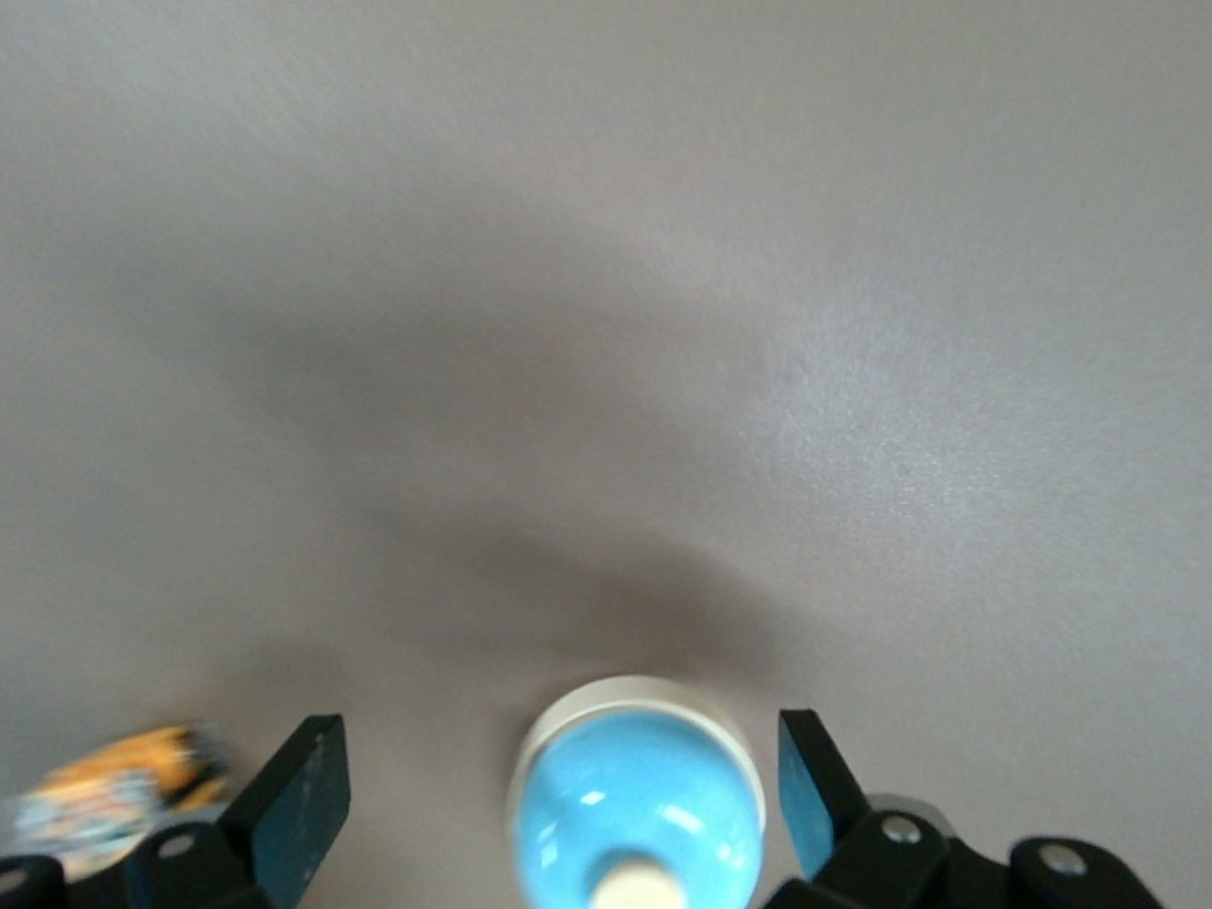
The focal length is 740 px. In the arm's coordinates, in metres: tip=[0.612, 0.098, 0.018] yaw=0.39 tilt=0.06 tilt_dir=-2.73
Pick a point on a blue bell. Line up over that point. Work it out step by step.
Blue bell: pixel (641, 796)
Spot straight below the gripper: (569, 694)
Error right in the image ≈ 0.017 m
Error up in the image ≈ -0.011 m
Image right, in the arm's axes = (cos(yaw), sin(yaw)) = (cos(0.39), sin(0.39)) = (0.925, 0.380)
Image up, in the arm's axes = (-sin(yaw), cos(yaw)) = (-0.380, 0.925)
Move = error right × image right + error up × image up = 0.017 × (0.925, 0.380) + (-0.011) × (-0.380, 0.925) = (0.020, -0.004) m
Target = tip + move = (0.612, 0.098) + (0.020, -0.004) = (0.632, 0.094) m
Distance to move = √(0.020² + (-0.004)²) = 0.02040 m
Lined up already (within 0.02 m)? 0.02040 ≥ 0.02, so no
